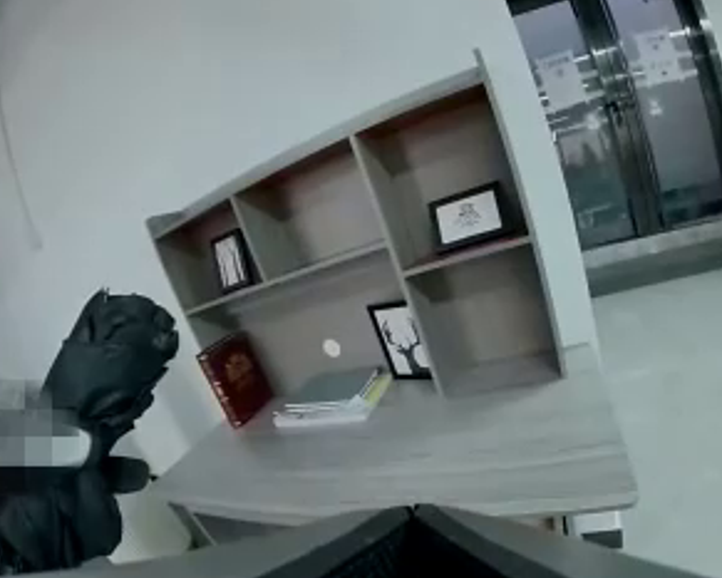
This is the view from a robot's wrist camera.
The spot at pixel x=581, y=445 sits 17.8 in from the camera.
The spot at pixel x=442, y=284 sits 32.5 in from the camera.
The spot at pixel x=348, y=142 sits 28.5 in from the camera.
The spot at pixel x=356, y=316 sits 36.9 in from the camera.
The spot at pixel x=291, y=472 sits 27.2 in from the camera.
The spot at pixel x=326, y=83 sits 31.1 in from the camera.
